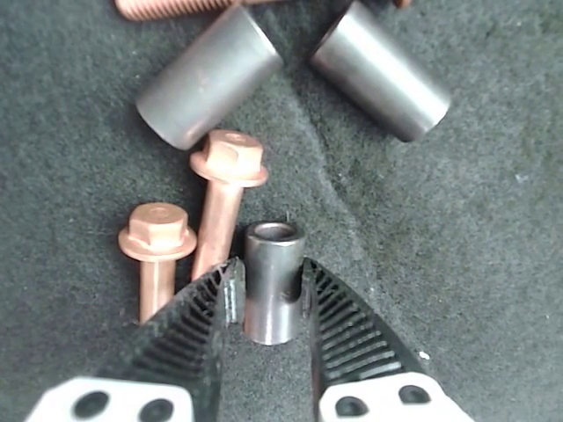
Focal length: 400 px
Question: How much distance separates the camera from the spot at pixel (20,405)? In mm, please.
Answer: 157 millimeters.

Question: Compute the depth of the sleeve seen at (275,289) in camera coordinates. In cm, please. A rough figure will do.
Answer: 12 centimeters.

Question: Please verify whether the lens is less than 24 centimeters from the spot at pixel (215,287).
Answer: Yes.

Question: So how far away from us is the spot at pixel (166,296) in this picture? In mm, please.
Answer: 136 millimeters.

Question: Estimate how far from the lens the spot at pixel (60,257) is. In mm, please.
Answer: 133 millimeters.

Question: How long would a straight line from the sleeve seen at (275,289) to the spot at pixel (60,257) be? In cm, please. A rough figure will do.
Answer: 7 centimeters.

